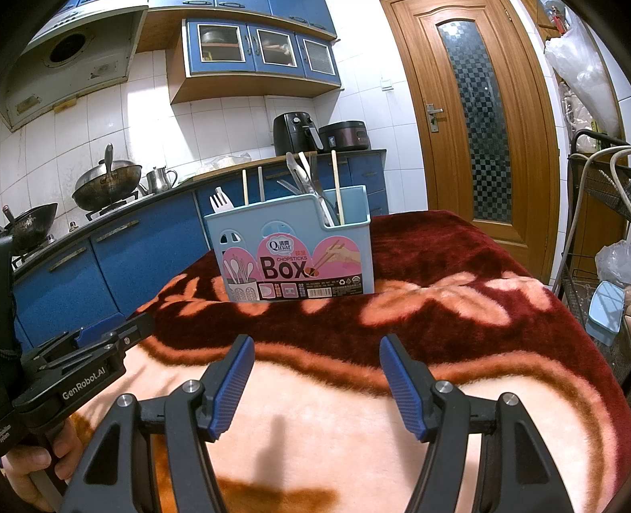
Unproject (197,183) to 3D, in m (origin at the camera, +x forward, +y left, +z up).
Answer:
(0.713, 0.383, 0.245)

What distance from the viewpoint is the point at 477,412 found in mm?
59

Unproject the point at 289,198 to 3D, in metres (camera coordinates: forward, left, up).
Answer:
(0.238, 0.026, 0.057)

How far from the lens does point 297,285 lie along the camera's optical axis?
267mm

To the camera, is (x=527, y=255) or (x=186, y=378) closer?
(x=186, y=378)

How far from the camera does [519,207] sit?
1012mm

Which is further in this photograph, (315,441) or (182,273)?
(182,273)

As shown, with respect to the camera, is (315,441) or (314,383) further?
(314,383)

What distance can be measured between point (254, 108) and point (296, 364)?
5.263 ft

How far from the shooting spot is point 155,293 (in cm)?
65.7

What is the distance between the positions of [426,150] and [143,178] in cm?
157.1

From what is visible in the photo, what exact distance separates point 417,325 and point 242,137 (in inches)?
58.07

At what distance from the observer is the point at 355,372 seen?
0.15 m

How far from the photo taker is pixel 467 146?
43.87 inches

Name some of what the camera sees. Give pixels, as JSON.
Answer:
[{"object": "wire rack", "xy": [601, 187]}]

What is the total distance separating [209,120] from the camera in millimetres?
1151

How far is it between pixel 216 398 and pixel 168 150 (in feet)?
4.42

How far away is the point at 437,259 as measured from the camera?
0.29 meters
